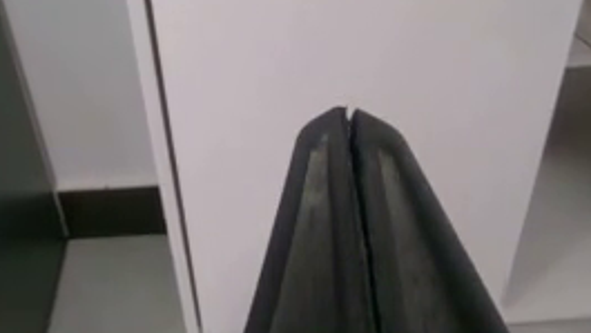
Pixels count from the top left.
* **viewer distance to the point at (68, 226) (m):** 0.784
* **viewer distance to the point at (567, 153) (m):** 0.673
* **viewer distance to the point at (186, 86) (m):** 0.401
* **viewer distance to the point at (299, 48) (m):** 0.390
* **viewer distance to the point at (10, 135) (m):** 0.635
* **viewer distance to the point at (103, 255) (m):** 0.770
